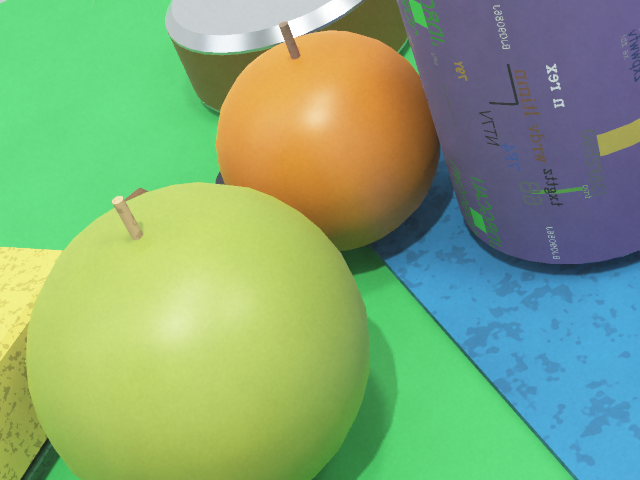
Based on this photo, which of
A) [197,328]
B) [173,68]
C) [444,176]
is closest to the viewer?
[197,328]

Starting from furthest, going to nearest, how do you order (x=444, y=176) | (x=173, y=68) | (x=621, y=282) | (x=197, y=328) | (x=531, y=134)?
(x=173, y=68), (x=444, y=176), (x=621, y=282), (x=531, y=134), (x=197, y=328)

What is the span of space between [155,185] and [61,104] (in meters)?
0.086

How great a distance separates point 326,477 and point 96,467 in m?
0.059

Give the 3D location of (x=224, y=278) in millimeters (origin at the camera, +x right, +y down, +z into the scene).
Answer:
(-19, 8, 222)

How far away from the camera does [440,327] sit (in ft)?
0.939

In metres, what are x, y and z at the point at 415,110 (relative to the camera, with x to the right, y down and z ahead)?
(0.025, -0.034, 0.288)

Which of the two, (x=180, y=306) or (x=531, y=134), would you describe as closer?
(x=180, y=306)

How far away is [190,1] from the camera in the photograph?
39.2 centimetres

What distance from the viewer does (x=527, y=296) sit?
0.282m

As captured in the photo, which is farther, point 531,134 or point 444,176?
point 444,176

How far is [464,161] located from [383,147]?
0.070 feet

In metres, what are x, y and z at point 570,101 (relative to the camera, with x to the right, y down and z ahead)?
(0.055, -0.030, 0.244)

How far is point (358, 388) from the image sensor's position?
0.242 m

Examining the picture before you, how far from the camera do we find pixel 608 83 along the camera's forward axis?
0.792 ft

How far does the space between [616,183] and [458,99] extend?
0.042 metres

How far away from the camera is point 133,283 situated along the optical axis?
0.733 feet

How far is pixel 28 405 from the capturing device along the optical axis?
0.283m

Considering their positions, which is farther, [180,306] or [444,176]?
[444,176]

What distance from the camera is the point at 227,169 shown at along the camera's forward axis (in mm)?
296

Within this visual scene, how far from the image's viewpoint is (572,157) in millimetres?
254

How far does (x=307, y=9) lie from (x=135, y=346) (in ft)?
0.574

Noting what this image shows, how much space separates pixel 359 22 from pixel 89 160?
11.2 centimetres
